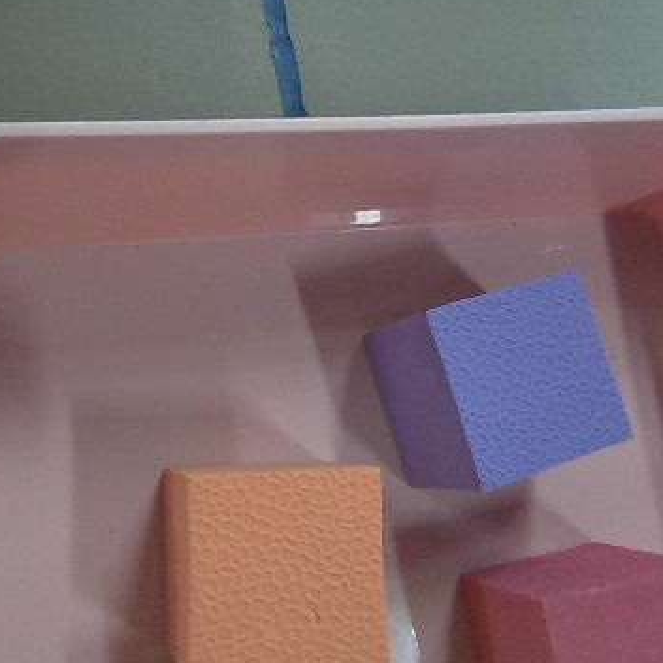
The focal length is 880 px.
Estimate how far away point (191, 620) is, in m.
0.253
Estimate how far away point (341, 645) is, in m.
0.260
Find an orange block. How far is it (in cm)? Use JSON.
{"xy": [275, 573], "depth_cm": 26.0}
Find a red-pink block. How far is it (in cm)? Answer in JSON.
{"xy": [596, 622], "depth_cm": 27.8}
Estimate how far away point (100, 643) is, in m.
0.298
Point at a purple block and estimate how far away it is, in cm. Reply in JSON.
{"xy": [501, 379], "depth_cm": 28.8}
